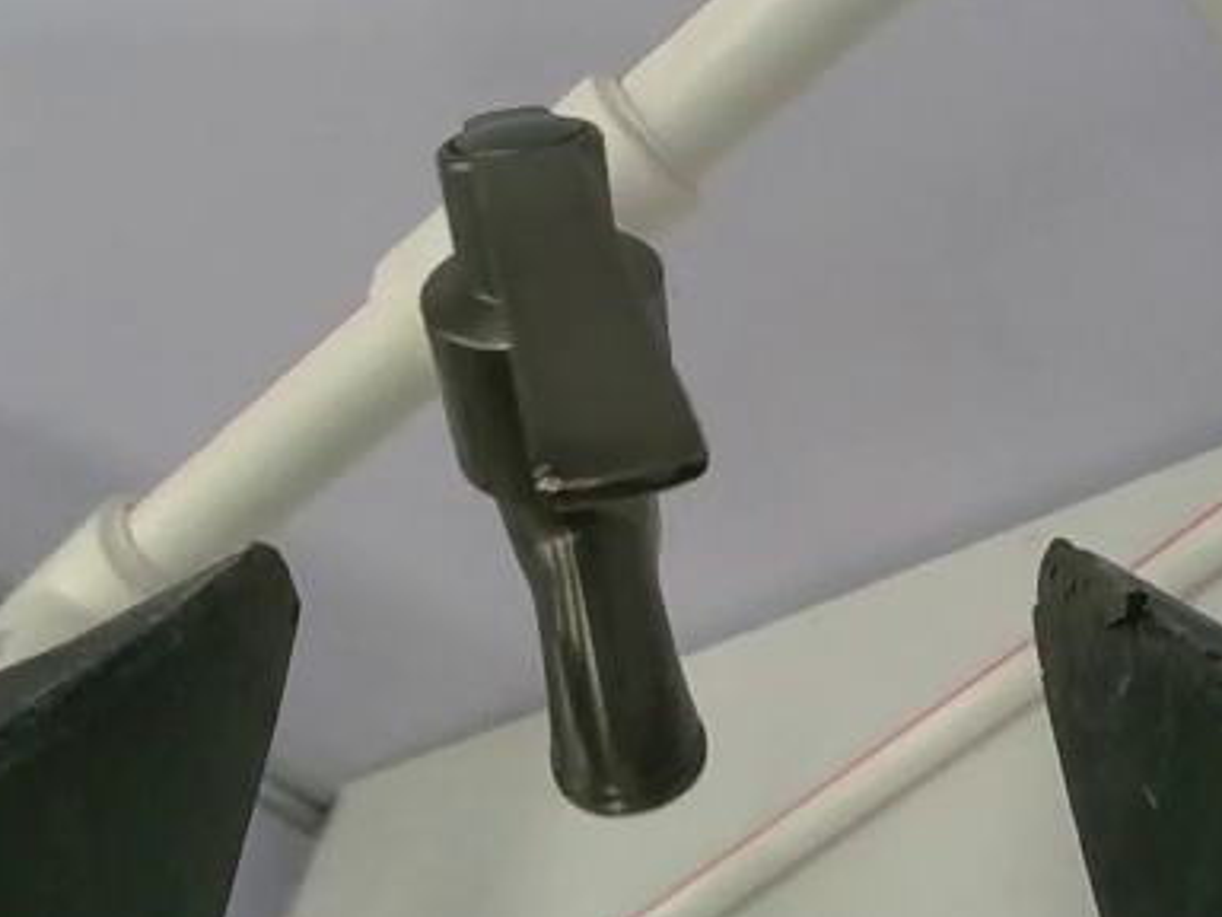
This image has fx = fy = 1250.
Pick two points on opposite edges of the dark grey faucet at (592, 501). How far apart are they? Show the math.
True size ≈ 8.5 cm
Edges: (497, 112), (666, 801)
Size in pixels = √((666 − 497)² + (801 − 112)²) = 709 px
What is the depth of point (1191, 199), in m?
0.547
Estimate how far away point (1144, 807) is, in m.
0.116
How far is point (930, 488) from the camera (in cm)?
68.9
